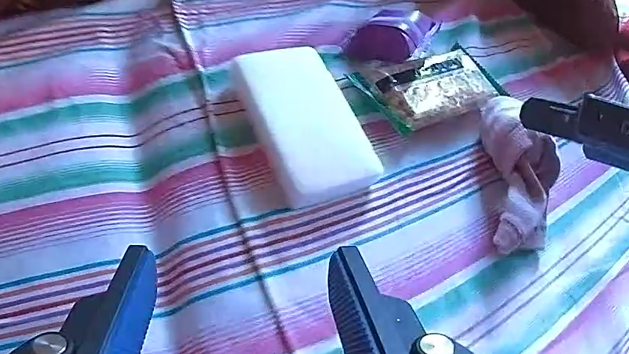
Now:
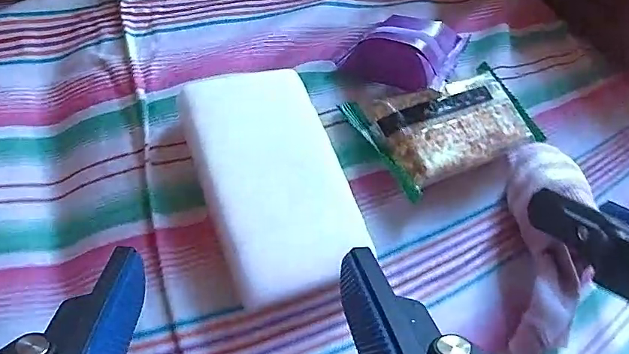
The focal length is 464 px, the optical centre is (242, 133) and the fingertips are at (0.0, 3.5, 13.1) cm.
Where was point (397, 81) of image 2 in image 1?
[388, 57]
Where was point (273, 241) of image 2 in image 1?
[311, 163]
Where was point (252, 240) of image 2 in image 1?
[295, 163]
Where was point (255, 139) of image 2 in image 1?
[291, 92]
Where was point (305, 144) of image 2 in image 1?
[328, 98]
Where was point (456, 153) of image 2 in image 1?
[437, 103]
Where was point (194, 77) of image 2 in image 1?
[241, 53]
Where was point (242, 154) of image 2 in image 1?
[283, 104]
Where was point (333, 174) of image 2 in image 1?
[349, 120]
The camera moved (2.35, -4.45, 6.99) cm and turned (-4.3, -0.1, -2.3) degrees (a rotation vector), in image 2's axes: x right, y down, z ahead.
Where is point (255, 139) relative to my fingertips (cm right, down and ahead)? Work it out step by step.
In image 1: (291, 92)
Lens distortion: small
Corrected for the turn = (291, 92) rotated by (4.3, 0.1, 2.3) degrees = (295, 59)
Parallax in y = 59 - 139 = -80 px
Pixels from centre = 59 - 133 = -74 px
Depth = (focal length * move down - pixels from centre * move ahead) / parallax = (464 * (-4.45) - (-74) * 6.99) / (-80) = (-2064.8 - (-517.26)) / (-80) = -1547.54 / (-80) = 19.3 cm
Right of the camera = (x - centre x) * depth / focal length = (255 - 242) * 19.3 / 464 = 0.5 cm
Down from the camera = (y - centre y) * depth / focal length = (139 - 133) * 19.3 / 464 = 0.2 cm
Offset = (right, down, depth) - fingertips = (0.5, 0.2, 19.3) - (0.0, 3.5, 13.1) = (0.5, -3.3, 6.2) cm
Would closing now pinch that exact spot? no
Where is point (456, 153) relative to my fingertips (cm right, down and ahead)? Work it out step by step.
In image 1: (437, 103)
Lens distortion: large, but it has little effect on this depth
Corrected for the turn = (437, 103) rotated by (4.3, 0.1, 2.3) degrees = (441, 76)
Parallax in y = 76 - 153 = -77 px
Pixels from centre = 76 - 133 = -57 px
Depth = (focal length * move down - pixels from centre * move ahead) / parallax = (464 * (-4.45) - (-57) * 6.99) / (-77) = (-2064.8 - (-398.43)) / (-77) = -1666.37 / (-77) = 21.6 cm
Right of the camera ≈ 10.8 cm
Down from the camera ≈ 1.0 cm
Offset = (right, down, depth) - fingertips = (10.8, 1.0, 21.6) - (0.0, 3.5, 13.1) = (10.8, -2.5, 8.5) cm
Would closing now pinch that exact spot? no
